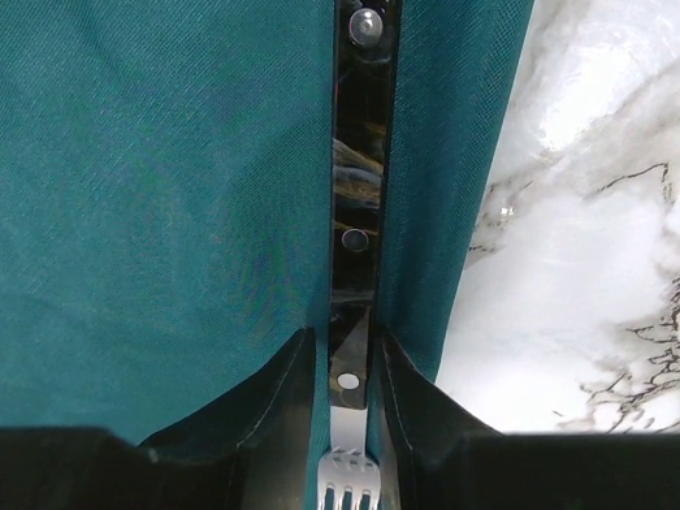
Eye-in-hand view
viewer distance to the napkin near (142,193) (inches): 5.4
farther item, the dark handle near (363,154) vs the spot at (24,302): spot at (24,302)
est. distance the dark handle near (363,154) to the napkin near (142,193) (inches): 2.5
